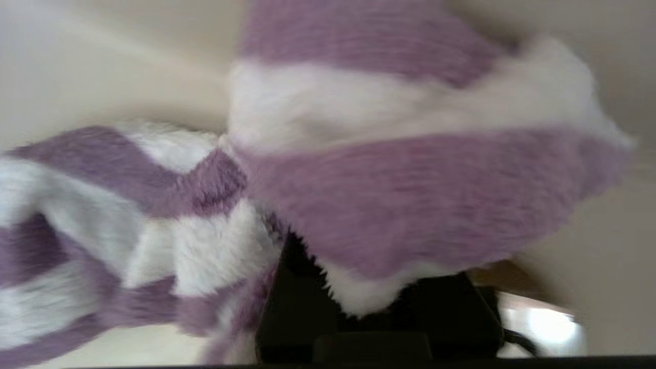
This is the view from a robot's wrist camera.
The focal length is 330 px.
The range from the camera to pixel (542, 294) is 133 mm.
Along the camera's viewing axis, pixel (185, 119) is 174 mm out.
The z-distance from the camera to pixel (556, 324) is 128 mm.
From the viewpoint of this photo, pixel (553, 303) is 129 mm away.
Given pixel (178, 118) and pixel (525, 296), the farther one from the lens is pixel (178, 118).
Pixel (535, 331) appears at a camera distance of 128 mm.
